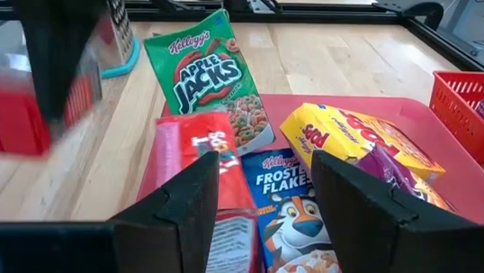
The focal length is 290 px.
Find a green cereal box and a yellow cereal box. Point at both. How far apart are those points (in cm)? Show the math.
Green cereal box: at (195, 57), depth ≈ 23.9 cm
Yellow cereal box: at (336, 130), depth ≈ 21.8 cm
Difference across the image ≈ 12.3 cm
Depth difference = 23.9 − 21.8 = 2.1 cm
Straight-line distance = √(difference across the image² + depth difference²) = √(12.3² + 2.1²) = 12.5 cm
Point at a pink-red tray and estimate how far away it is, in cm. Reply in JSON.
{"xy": [465, 186], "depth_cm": 22.1}
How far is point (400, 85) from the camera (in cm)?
43.6
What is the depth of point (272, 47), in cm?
52.1
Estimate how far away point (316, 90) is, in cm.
41.6
